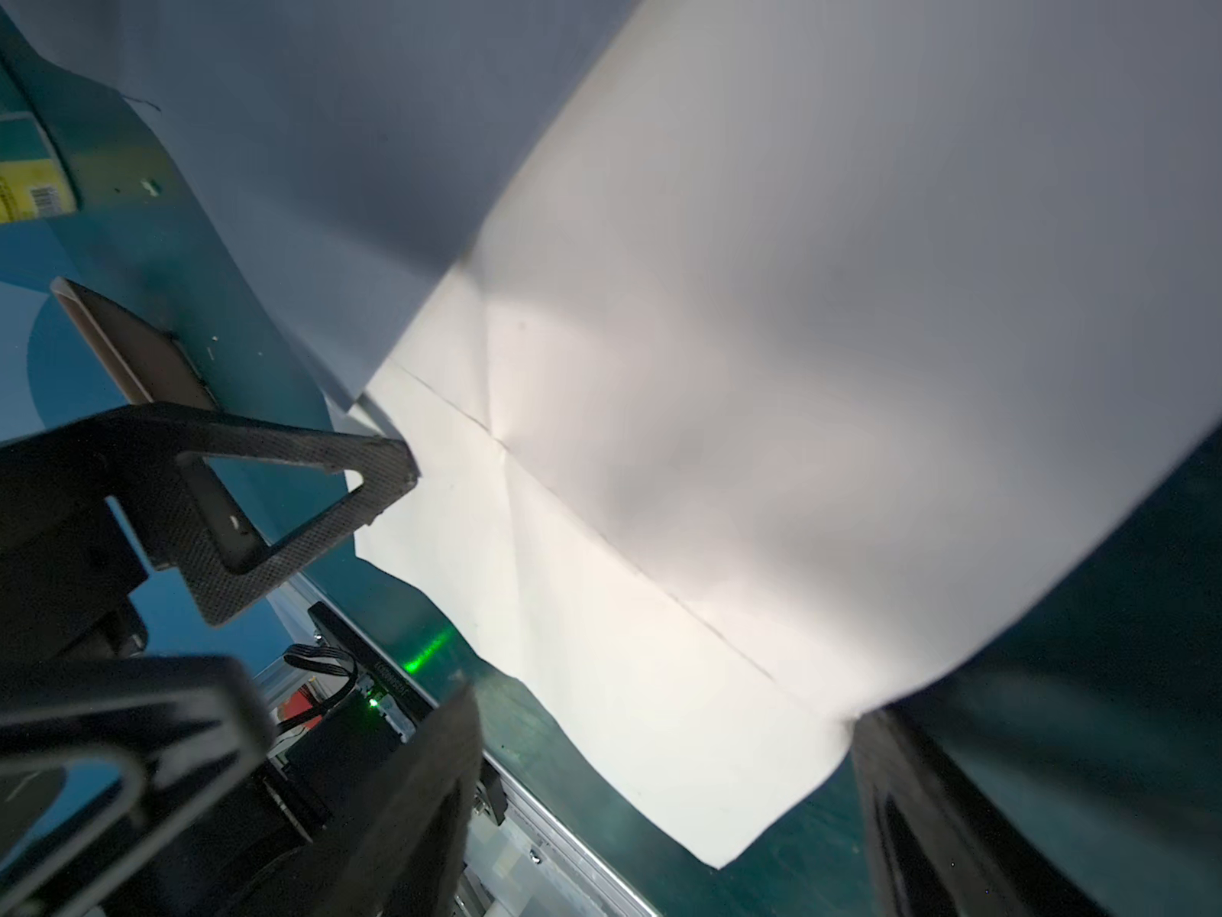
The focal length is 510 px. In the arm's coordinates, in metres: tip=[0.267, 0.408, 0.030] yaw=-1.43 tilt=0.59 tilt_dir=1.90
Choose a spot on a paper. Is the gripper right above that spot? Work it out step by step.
Paper: pixel (887, 269)
Spot straight below the gripper: (718, 629)
Gap right in the image ~ 0.018 m
Gap up in the image ~ 0.076 m
Image right, in the arm's axes = (cos(yaw), sin(yaw)) = (cos(-1.43), sin(-1.43)) = (0.140, -0.990)
Image up, in the arm's axes = (-sin(yaw), cos(yaw)) = (0.990, 0.140)
Move = gap right * image right + gap up * image up = 0.018 * (0.140, -0.990) + 0.076 * (0.990, 0.140) = (0.078, -0.007) m
Target = tip + move = (0.267, 0.408) + (0.078, -0.007) = (0.345, 0.401) m
Length of the move = sqrt(0.078**2 + (-0.007)**2) = 0.078 m
Lined up (within 0.02 m)? 0.078 >= 0.02, so no
